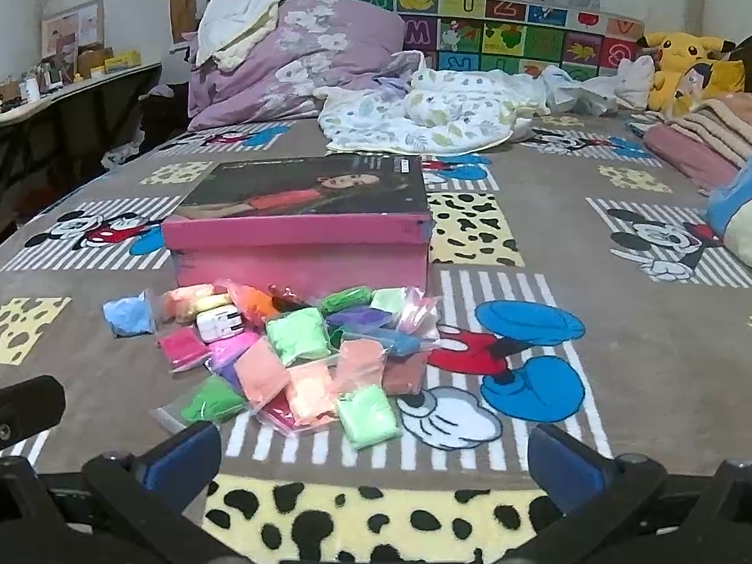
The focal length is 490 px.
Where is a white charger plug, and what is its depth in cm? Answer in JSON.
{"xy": [220, 324], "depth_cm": 46.7}
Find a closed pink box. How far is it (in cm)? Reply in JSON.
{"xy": [299, 239], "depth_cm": 48.8}
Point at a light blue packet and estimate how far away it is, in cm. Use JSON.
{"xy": [129, 315], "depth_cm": 47.4}
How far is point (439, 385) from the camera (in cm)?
43.1
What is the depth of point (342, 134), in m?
1.124
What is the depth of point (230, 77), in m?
1.337
